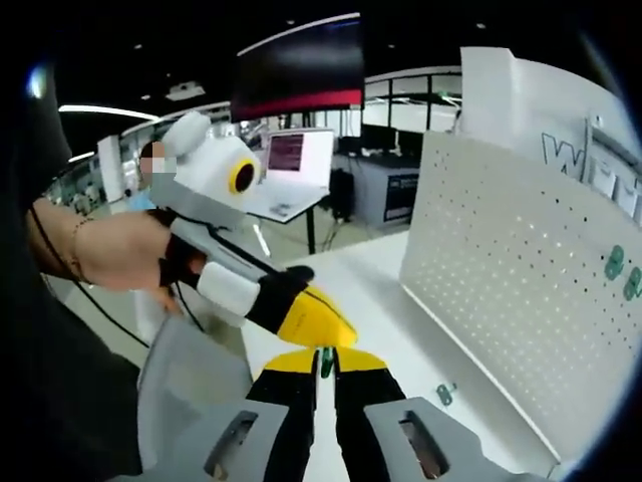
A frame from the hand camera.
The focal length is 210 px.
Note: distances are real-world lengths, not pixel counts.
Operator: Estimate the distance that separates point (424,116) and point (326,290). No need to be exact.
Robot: Around 403 cm, point to point.
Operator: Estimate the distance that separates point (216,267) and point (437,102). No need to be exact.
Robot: Around 415 cm, point to point.
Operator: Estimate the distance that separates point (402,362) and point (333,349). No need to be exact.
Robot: Around 31 cm, point to point.
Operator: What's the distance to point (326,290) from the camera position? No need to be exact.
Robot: 50 cm from the camera.
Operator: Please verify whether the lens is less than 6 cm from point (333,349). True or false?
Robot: False.
